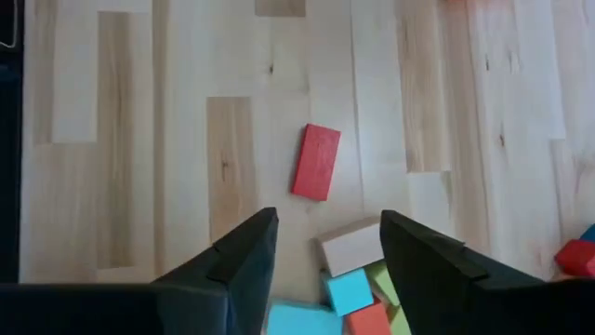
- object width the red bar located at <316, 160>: 3cm
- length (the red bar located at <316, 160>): 6cm
